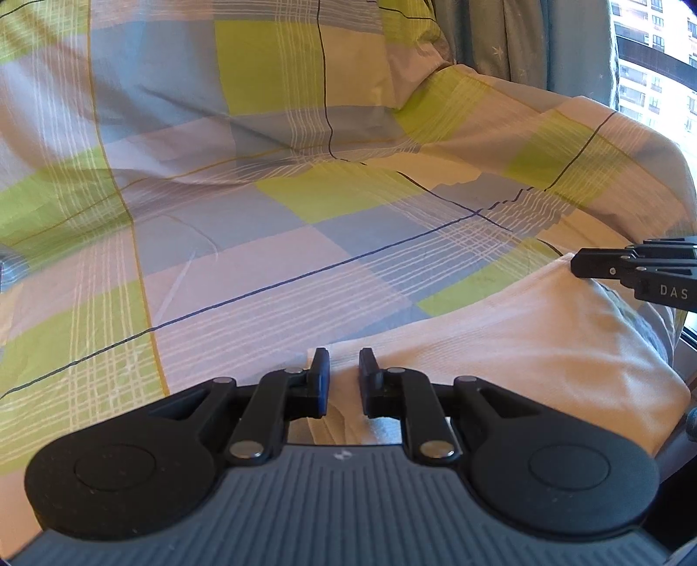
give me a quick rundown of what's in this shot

A wrist or gripper camera looks over a plaid sheet in green, blue and pale pink, with a pale cloth bunched up near the front. Black gripper jaws sit at the bottom, and another black gripper marked DAS comes in from the right. Curtains and a bright window with tall buildings outside are at the top right.

How far off is the white cloth located at x=522, y=348 from whoever took this picture (mm)?

157 mm

camera to the checked bedsheet located at x=261, y=261 distance pls
Measure in mm.

272 mm

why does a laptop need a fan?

It moves hot air away from the chips so they don't overheat or slow down.

please estimate depth for the spot at x=303, y=360
Measure in mm.

186 mm

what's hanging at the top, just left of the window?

grey-blue curtains

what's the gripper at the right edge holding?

the edge of a pale cloth

Distance from camera to the spot at x=594, y=358: does it exceed 60 mm?

yes

